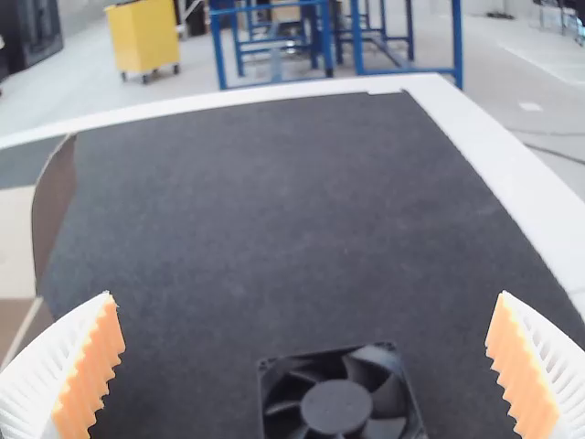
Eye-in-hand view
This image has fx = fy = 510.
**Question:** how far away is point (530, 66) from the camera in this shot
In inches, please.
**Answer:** 156 inches or so.

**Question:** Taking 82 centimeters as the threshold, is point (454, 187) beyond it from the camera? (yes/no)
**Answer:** no

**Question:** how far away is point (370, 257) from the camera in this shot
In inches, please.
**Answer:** About 18 inches from the camera.

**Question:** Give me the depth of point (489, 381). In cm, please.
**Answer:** Around 31 centimeters.

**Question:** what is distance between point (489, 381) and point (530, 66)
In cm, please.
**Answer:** 447 centimeters

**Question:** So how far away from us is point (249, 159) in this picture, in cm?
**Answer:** Point (249, 159) sits about 69 centimeters away.

